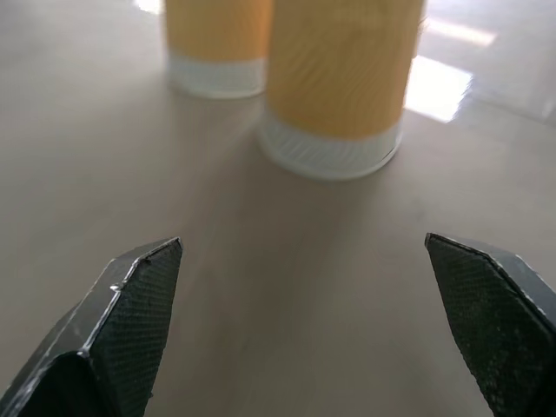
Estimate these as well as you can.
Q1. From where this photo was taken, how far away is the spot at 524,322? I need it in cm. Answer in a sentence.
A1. Looking through the camera, the spot at 524,322 is about 6.3cm away.

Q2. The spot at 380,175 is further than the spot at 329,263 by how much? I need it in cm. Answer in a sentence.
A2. The depth of the spot at 380,175 minus the depth of the spot at 329,263 comes out to 3.3cm.

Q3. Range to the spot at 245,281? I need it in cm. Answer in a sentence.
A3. The estimated depth of the spot at 245,281 from the camera is 11.1cm.

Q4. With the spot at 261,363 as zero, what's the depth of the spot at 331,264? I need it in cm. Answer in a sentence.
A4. Along the optical axis, the spot at 331,264 lies beyond the spot at 261,363 by 2.5cm.

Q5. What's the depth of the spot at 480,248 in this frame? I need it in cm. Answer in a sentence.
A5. Along the camera's viewing axis, the spot at 480,248 is 7.8cm out.

